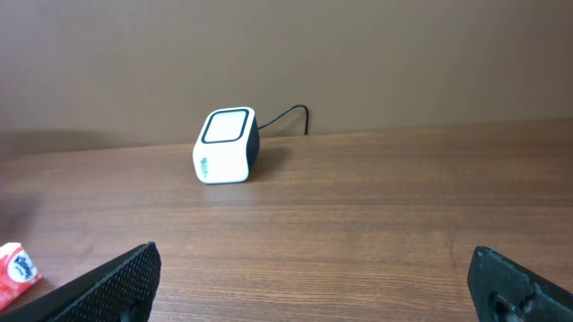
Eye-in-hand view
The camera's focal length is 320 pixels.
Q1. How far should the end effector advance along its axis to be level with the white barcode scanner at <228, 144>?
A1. 38.4 centimetres.

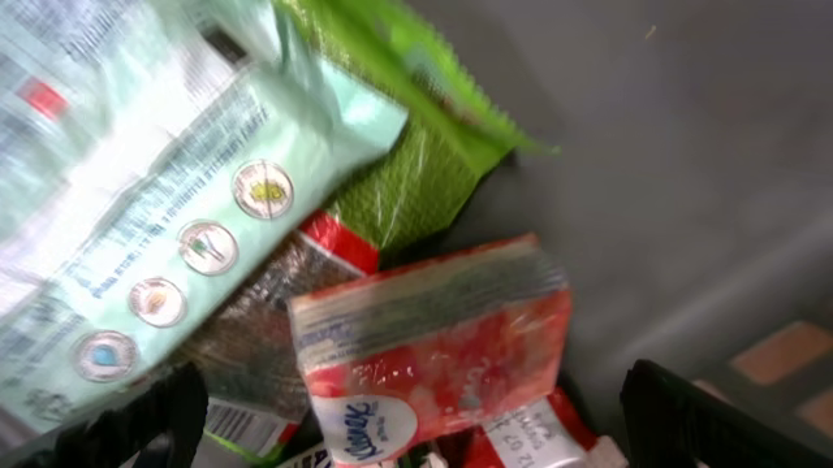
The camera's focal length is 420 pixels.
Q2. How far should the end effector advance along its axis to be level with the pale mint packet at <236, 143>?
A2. 1.9 centimetres.

